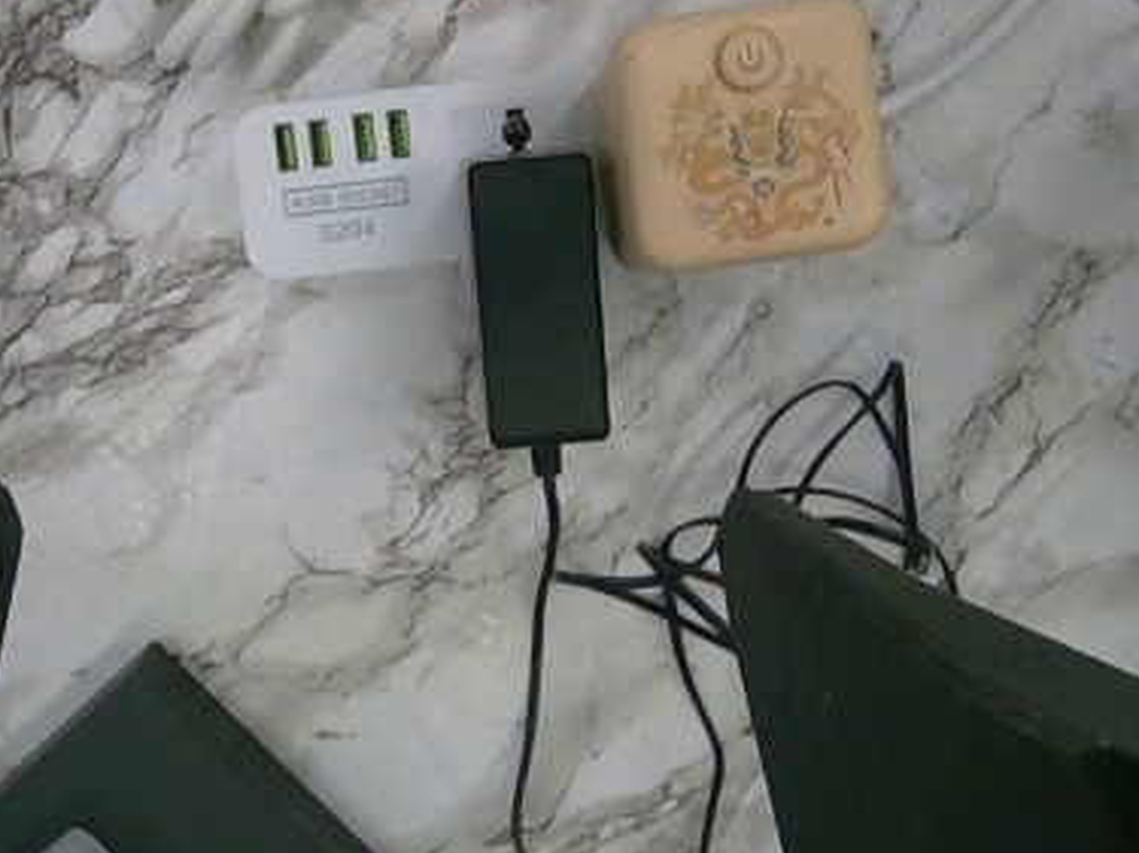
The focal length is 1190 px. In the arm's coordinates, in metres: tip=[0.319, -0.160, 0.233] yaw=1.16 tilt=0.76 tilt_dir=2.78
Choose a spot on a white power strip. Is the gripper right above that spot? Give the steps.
White power strip: pixel (353, 183)
Spot straight below the gripper: (431, 350)
Error right in the picture ~ -0.020 m
Error up in the picture ~ 0.049 m
Picture right, in the arm's axes = (cos(yaw), sin(yaw)) = (cos(1.16), sin(1.16)) = (0.399, 0.917)
Picture up, in the arm's axes = (-sin(yaw), cos(yaw)) = (-0.917, 0.399)
Move = error right * picture right + error up * picture up = -0.020 * (0.399, 0.917) + 0.049 * (-0.917, 0.399) = (-0.053, 0.001) m
Target = tip + move = (0.319, -0.160) + (-0.053, 0.001) = (0.266, -0.159) m
Distance to move = sqrt((-0.053)**2 + 0.001**2) = 0.053 m
Lined up (within 0.02 m)? 0.053 >= 0.02, so no
